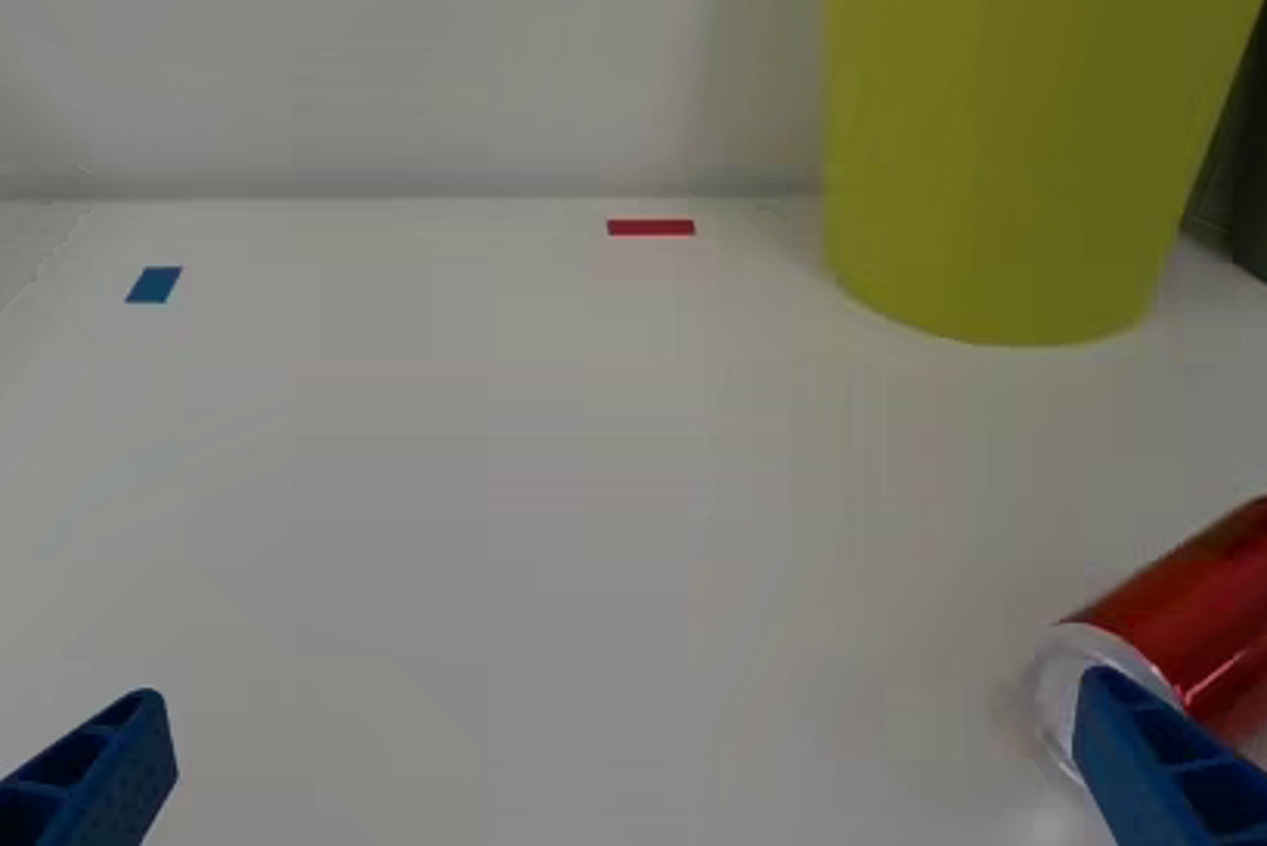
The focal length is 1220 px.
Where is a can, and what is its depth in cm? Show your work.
Position in the image: (1249, 615)
Edges: (1152, 561), (1261, 727)
Size in pixels = √((1261 − 1152)² + (727 − 561)²) = 199 px
True size ≈ 5.1 cm
Distance from the camera = focal length × true size / size in pixels = 1220 × 5.1 / 199 = 31.3 cm
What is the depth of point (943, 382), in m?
0.515
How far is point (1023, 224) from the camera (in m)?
0.503
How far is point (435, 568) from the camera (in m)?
0.407
